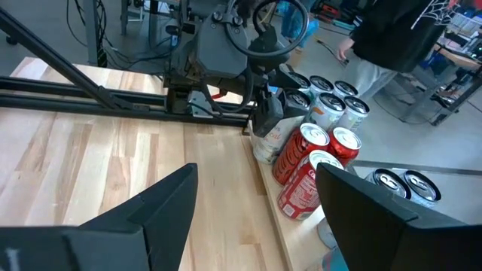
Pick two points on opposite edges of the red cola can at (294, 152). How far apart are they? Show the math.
Physical size ≈ 12.4 cm
Edge pixels: (273, 171), (322, 129)
Size in the image = √((322 - 273)² + (171 - 129)²) = 65 px
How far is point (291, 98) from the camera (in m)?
0.402
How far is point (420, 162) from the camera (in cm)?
238.0
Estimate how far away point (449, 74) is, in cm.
274.3
